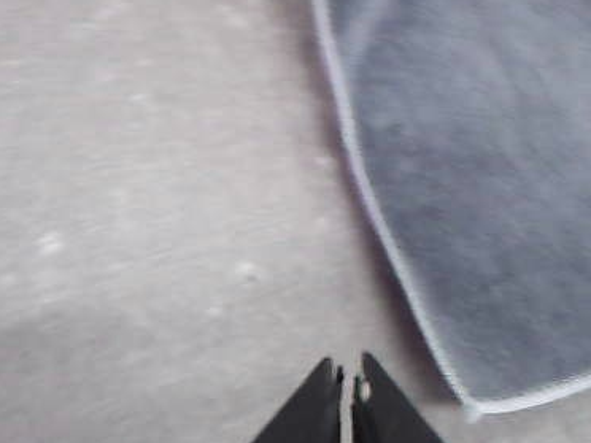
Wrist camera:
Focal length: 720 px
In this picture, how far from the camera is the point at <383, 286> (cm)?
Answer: 31.8 centimetres
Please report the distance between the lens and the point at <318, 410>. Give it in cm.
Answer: 10.7 centimetres
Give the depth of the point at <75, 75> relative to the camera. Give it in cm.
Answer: 33.2 centimetres
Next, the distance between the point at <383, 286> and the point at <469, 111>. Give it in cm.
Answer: 11.5 centimetres
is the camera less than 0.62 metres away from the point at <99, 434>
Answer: yes
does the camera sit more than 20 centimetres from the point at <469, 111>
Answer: yes
